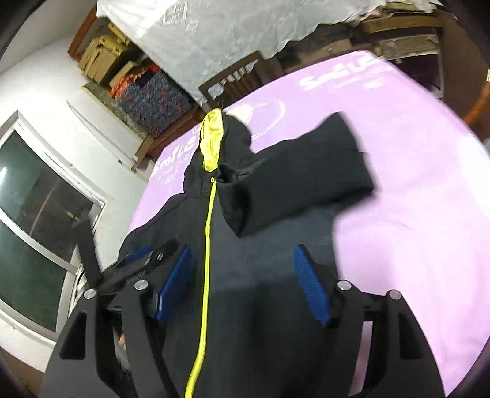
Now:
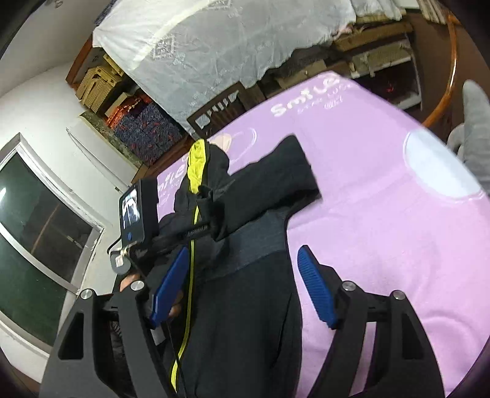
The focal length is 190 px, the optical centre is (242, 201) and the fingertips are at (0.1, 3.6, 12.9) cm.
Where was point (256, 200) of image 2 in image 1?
[296, 190]
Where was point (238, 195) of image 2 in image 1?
[270, 181]
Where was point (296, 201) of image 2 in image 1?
[347, 197]
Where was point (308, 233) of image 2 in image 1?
[364, 240]
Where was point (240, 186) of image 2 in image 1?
[273, 170]
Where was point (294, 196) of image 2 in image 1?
[348, 192]
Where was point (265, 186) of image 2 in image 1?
[309, 174]
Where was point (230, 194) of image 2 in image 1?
[257, 178]
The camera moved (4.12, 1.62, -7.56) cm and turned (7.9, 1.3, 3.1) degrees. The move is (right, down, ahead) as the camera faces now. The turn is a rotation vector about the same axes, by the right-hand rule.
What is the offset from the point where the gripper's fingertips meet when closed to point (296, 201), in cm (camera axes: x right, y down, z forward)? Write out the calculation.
Match in image 1: (347, 197)
Lens distortion: too large to triangulate
Depth: about 27.9 cm
Right of the camera: about 8.1 cm
Down from the camera: about 0.1 cm
Offset = (right, down, depth) - fingertips = (8.1, 0.1, 27.9) - (0.1, 3.6, 12.9) = (8.0, -3.5, 15.0) cm
Between the fingers? no
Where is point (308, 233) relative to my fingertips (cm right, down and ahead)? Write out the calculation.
Match in image 1: (364, 240)
Lens distortion: too large to triangulate
Depth: about 24.3 cm
Right of the camera: about 8.9 cm
Down from the camera: about 4.3 cm
Offset = (right, down, depth) - fingertips = (8.9, 4.3, 24.3) - (0.1, 3.6, 12.9) = (8.8, 0.7, 11.4) cm
Between the fingers? no
